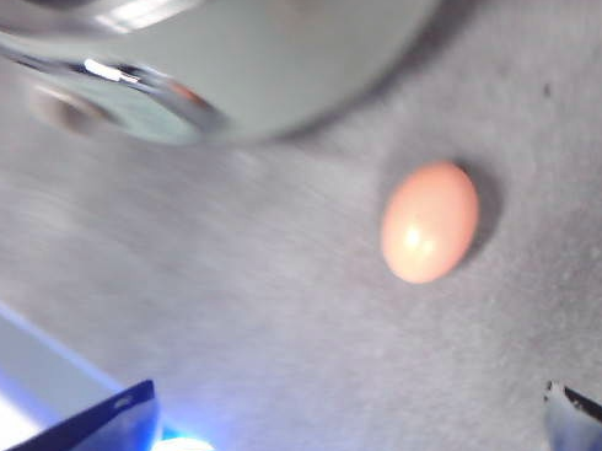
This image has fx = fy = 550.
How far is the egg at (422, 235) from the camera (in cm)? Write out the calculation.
Real span: about 5.8 cm
Opposite edges: (401, 278), (457, 167)
Span in the image = sqrt((457 - 401)^2 + (278 - 167)^2) = 124 px
Depth = focal length * real span / span in the image = 550 * 5.8 / 124 = 25.7 cm
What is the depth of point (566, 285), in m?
0.269
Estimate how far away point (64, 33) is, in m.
0.202
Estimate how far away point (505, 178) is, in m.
0.281
